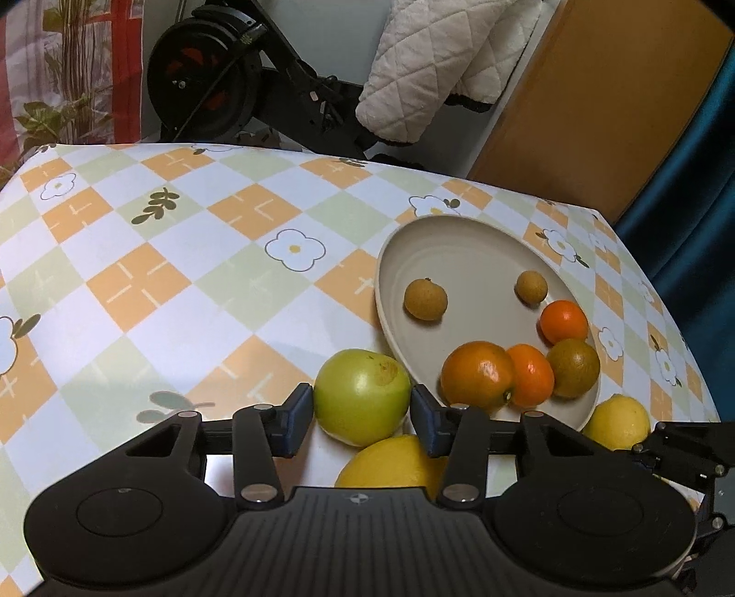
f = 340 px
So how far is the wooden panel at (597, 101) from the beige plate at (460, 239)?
45.9 cm
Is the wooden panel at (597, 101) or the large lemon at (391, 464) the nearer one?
the large lemon
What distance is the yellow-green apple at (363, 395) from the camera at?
13.7 cm
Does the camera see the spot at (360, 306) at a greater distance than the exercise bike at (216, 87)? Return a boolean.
false
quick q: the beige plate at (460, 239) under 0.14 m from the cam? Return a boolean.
false
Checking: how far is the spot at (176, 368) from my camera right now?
16.8 cm
